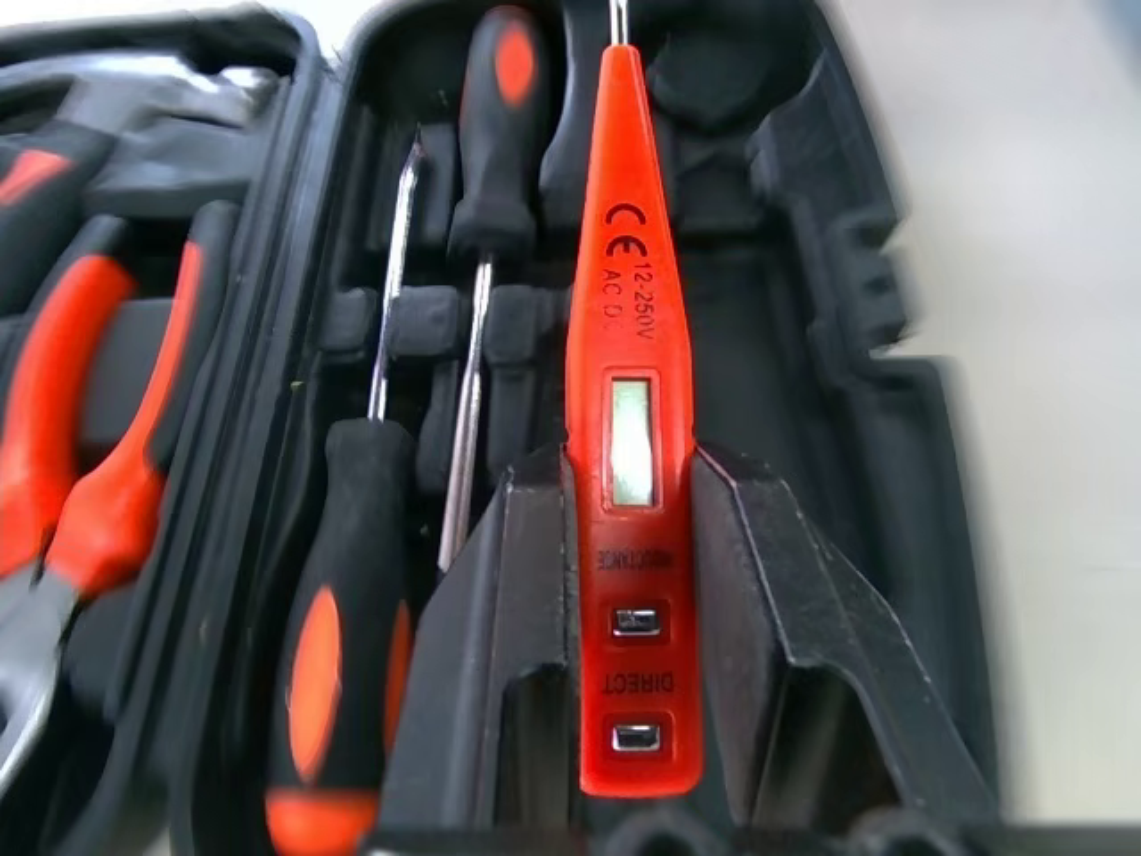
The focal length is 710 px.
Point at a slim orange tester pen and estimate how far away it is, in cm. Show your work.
Location: (623, 446)
Opposite edges: (568, 400), (691, 397)
Size in pixels = √((691 − 568)² + (400 − 397)²) = 123 px
Real size ≈ 1.7 cm
Depth = focal length × real size ÷ size in pixels = 710 × 1.7 ÷ 123 = 9.8 cm
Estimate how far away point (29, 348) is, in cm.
17.0
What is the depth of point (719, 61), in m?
0.201
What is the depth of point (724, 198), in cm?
18.8
